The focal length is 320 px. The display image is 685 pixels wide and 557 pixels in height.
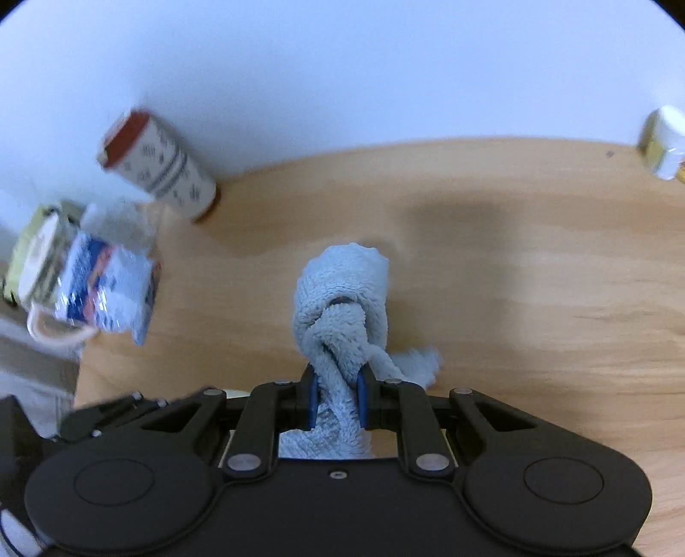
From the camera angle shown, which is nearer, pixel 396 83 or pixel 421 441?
pixel 421 441

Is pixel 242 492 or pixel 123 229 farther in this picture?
pixel 123 229

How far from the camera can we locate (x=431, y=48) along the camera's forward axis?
19.5cm

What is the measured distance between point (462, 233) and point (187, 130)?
13.23 inches

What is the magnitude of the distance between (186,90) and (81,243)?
257 millimetres

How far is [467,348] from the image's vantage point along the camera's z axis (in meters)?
0.218

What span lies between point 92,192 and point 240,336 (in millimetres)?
487

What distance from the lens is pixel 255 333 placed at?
0.299m

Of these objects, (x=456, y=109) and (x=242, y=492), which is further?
(x=456, y=109)

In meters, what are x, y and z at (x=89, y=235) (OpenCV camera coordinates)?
(-0.363, -0.085, 0.341)

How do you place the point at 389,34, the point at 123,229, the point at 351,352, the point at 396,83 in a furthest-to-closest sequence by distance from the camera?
the point at 123,229
the point at 396,83
the point at 389,34
the point at 351,352

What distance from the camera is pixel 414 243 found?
0.265 m

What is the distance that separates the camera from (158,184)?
32.1cm

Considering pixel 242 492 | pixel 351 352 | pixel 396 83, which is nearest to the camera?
pixel 242 492

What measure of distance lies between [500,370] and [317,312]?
0.148 metres

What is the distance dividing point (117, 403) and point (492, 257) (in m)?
0.322

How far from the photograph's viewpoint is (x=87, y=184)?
435mm

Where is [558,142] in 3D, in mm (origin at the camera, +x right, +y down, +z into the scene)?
(211, -151, 237)

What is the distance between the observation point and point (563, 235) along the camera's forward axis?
0.212 metres

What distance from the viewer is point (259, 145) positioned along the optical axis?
1.136ft

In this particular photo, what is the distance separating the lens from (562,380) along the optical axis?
7.05 inches

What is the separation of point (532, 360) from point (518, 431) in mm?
161

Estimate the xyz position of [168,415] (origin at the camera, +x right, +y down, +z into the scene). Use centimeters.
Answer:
(-4.6, 3.2, 7.1)
